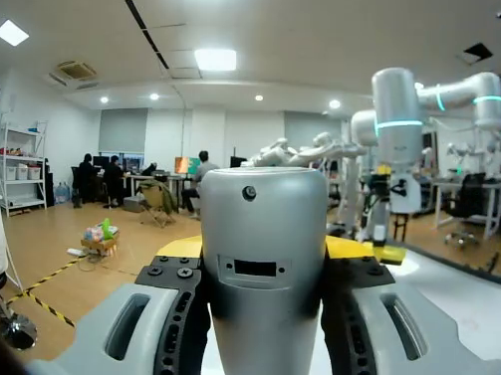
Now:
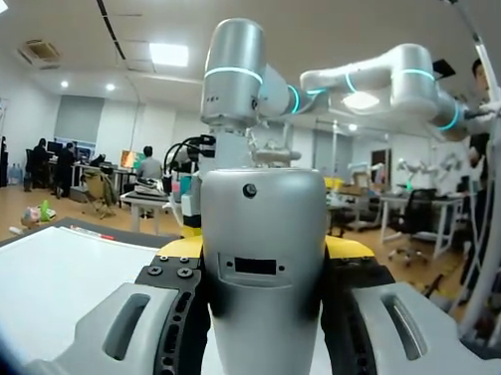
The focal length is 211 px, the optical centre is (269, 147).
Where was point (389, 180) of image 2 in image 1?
[437, 164]
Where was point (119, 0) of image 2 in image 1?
[157, 12]
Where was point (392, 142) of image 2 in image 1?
[437, 125]
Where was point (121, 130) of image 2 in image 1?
[169, 137]
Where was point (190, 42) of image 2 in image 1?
[238, 47]
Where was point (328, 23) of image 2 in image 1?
[374, 17]
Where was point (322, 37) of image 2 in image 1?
[369, 30]
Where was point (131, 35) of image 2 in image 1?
[174, 45]
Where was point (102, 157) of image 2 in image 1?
[153, 166]
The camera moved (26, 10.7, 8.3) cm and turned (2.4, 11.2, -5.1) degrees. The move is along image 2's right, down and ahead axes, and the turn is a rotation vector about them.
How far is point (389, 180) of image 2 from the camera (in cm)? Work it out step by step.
In image 1: (437, 164)
Lens distortion: too large to triangulate
Estimated depth ≈ 467.0 cm
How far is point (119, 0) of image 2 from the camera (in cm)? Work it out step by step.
In image 1: (157, 12)
Lens distortion: too large to triangulate
Estimated depth ≈ 142.8 cm
